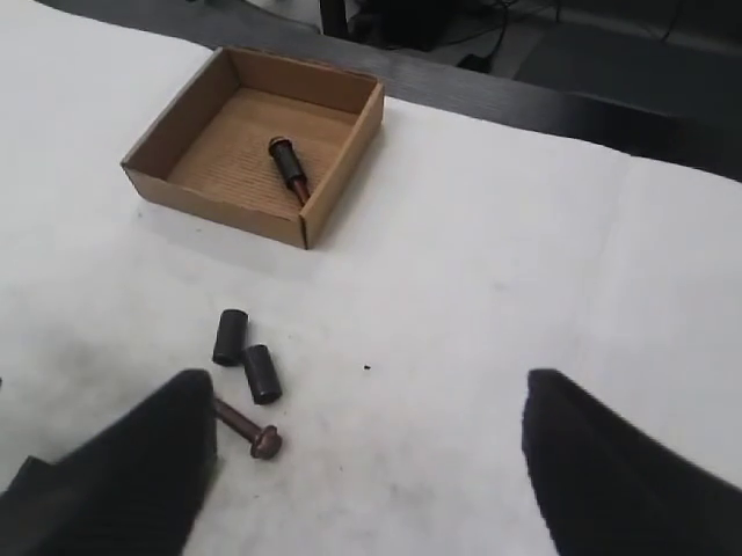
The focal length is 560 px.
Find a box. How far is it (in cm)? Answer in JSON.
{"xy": [213, 198], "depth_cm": 40.9}
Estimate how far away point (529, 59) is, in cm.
101.3
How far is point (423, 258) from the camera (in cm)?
41.2
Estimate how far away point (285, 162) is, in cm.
45.0
